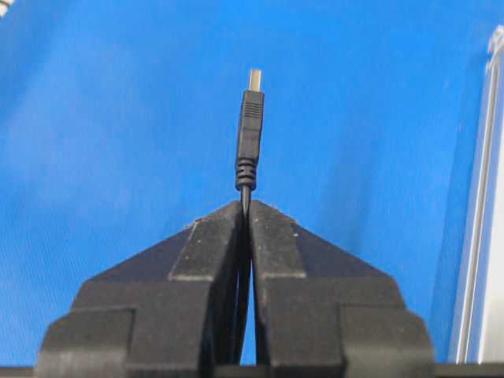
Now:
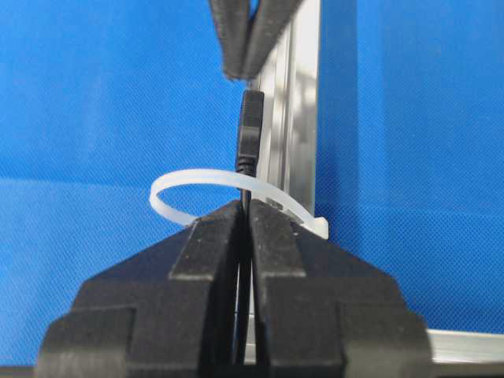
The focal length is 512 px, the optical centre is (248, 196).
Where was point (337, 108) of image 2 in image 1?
out of view
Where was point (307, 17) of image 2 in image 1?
out of view
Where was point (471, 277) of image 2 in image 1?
out of view
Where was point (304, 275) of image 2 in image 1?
on the gripper
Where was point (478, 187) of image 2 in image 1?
out of view
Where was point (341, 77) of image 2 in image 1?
out of view
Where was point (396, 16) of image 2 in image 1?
out of view
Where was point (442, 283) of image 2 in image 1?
out of view
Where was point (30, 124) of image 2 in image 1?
out of view
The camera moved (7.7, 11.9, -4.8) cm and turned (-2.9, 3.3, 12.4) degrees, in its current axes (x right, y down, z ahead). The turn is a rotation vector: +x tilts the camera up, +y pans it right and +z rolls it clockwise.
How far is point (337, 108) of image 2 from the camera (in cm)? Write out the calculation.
Match in image 1: out of view, so can't triangulate
Depth by eye ≈ 25.1 cm
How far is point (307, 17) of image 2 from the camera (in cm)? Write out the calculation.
Match in image 1: out of view, so can't triangulate
Depth by eye ≈ 23.7 cm
